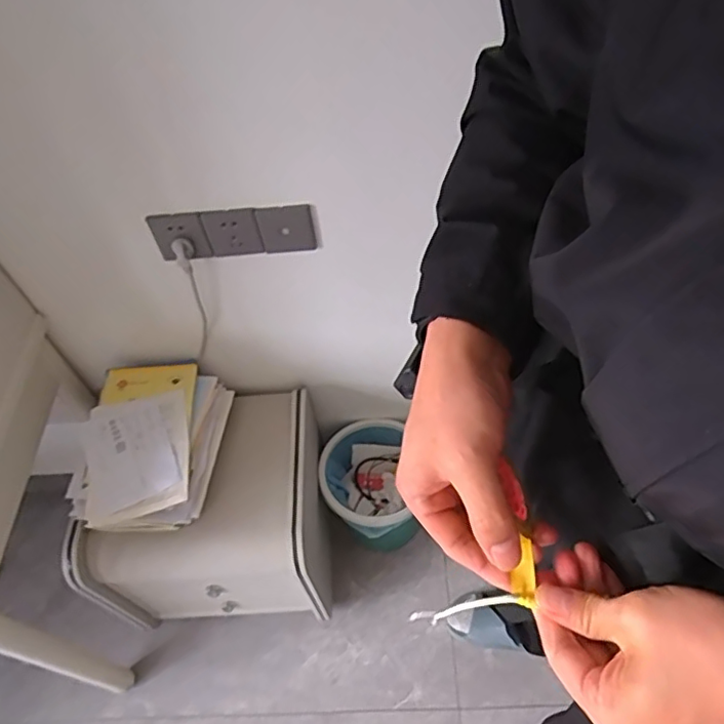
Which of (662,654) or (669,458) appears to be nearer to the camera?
(669,458)

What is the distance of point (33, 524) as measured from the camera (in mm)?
1591

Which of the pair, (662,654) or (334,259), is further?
(334,259)

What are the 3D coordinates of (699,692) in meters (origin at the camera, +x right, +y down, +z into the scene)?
(0.152, 0.149, 0.254)

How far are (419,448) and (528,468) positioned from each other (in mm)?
136

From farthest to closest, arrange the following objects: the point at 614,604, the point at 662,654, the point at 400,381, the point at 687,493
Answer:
1. the point at 400,381
2. the point at 614,604
3. the point at 662,654
4. the point at 687,493

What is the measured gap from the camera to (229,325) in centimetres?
111.9

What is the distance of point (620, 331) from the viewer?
235mm

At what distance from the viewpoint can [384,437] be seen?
1406 millimetres

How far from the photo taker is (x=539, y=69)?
388 millimetres

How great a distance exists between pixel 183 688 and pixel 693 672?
1312 mm

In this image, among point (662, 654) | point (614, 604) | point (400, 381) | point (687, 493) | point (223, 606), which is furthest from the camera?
point (223, 606)

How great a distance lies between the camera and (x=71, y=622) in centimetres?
131.8

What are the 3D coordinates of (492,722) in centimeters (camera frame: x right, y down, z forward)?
(27.9, 77.0, 120.4)

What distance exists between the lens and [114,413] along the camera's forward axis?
107.6 cm

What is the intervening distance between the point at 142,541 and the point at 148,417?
225mm

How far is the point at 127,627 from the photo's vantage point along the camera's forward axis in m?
1.34

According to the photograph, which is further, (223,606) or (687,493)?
(223,606)

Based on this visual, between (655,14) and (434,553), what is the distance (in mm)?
1320

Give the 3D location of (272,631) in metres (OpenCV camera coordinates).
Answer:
(-0.213, 0.639, 1.350)

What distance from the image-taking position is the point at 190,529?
3.427 feet

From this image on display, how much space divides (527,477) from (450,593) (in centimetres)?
104.1

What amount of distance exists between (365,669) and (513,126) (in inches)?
47.97
